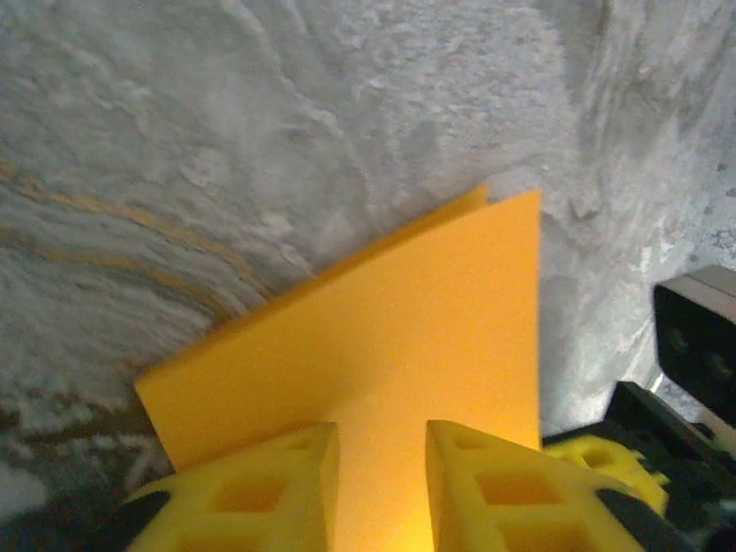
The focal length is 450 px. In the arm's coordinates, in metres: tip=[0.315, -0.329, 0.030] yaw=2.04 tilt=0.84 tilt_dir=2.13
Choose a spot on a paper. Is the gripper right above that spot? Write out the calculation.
Paper: at (391, 334)
Spot straight below the gripper: (351, 427)
Error right in the picture: about 0.013 m
Error up in the picture: about 0.018 m
Picture right, in the arm's axes = (cos(yaw), sin(yaw)) = (cos(2.04), sin(2.04)) = (-0.452, 0.892)
Picture up, in the arm's axes = (-sin(yaw), cos(yaw)) = (-0.892, -0.452)
Move = error right * picture right + error up * picture up = 0.013 * (-0.452, 0.892) + 0.018 * (-0.892, -0.452) = (-0.022, 0.003) m
Target = tip + move = (0.315, -0.329) + (-0.022, 0.003) = (0.293, -0.326) m
Length of the move = sqrt((-0.022)^2 + 0.003^2) = 0.022 m
Lined up (within 0.02 m)? 0.022 >= 0.02, so no
